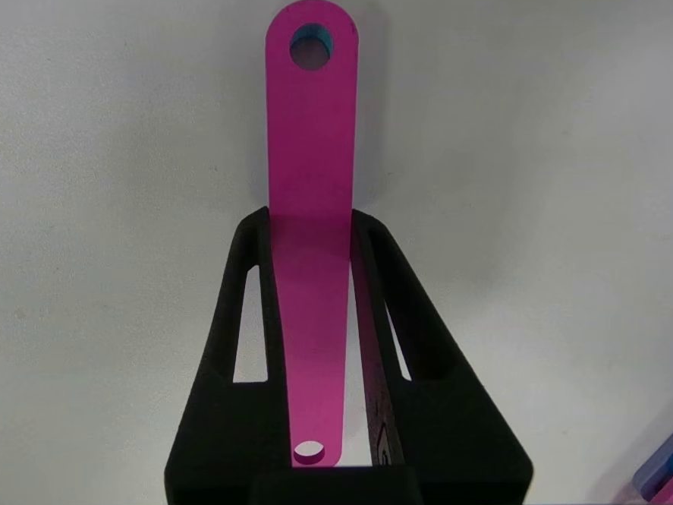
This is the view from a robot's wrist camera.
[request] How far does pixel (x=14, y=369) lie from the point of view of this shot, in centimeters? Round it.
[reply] 14
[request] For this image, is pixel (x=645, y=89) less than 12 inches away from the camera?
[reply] Yes.
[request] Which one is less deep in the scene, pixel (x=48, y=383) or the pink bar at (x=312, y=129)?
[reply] pink bar at (x=312, y=129)
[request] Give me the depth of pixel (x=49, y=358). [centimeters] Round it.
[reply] 14
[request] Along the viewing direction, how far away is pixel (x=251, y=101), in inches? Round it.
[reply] 5
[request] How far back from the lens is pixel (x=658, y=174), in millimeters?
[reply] 139
